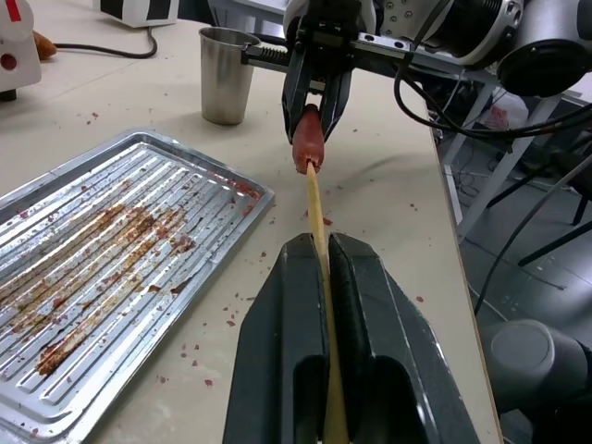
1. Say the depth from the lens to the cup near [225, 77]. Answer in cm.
36.2 cm
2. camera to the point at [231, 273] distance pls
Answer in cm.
22.6 cm
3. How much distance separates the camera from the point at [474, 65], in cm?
31.3 cm
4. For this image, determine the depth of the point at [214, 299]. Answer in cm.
20.9 cm
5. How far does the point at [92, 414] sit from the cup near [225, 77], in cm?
31.2 cm
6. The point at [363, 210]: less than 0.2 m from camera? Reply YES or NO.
NO
